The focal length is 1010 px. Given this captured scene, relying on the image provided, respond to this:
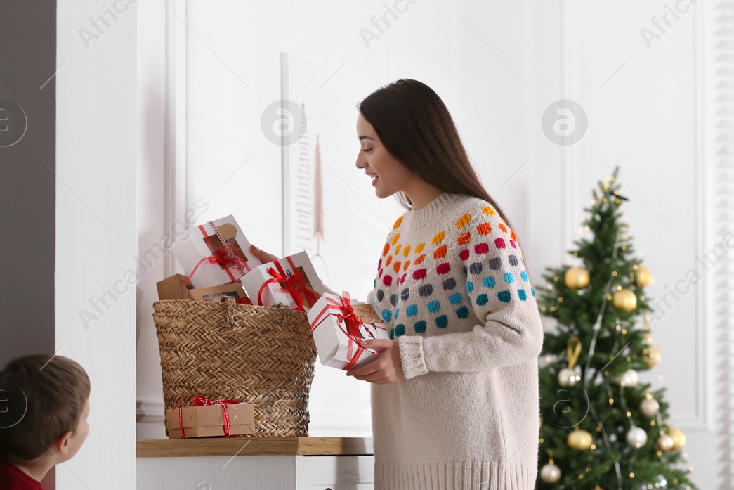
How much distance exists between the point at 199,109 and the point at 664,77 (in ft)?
9.98

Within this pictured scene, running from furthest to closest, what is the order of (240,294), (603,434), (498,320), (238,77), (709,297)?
(709,297), (603,434), (238,77), (240,294), (498,320)

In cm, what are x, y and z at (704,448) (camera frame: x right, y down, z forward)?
(166, 100, 486)

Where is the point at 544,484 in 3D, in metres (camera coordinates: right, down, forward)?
(0.75, 1.01, 4.21)

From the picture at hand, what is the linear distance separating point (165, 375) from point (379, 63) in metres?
2.12

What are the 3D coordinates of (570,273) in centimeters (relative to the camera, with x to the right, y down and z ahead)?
(89, 12, 436)

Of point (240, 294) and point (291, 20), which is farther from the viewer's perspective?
point (291, 20)

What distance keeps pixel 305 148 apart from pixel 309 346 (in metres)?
1.20

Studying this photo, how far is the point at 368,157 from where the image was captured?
7.56 feet

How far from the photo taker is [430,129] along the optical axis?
226 centimetres

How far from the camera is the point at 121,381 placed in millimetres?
2110

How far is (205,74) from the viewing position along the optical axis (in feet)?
9.60

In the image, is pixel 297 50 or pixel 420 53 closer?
pixel 297 50

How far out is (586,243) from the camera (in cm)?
444

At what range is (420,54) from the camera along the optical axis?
458 centimetres

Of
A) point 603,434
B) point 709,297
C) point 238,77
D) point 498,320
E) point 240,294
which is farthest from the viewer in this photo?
point 709,297

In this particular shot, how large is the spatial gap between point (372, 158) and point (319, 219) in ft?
4.15

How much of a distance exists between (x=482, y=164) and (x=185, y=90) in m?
2.51

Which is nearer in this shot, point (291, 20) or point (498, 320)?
point (498, 320)

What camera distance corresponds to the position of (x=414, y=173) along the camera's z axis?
88.6 inches

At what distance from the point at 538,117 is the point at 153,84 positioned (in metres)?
2.92

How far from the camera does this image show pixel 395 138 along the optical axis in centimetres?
225

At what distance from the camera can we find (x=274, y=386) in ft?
7.63
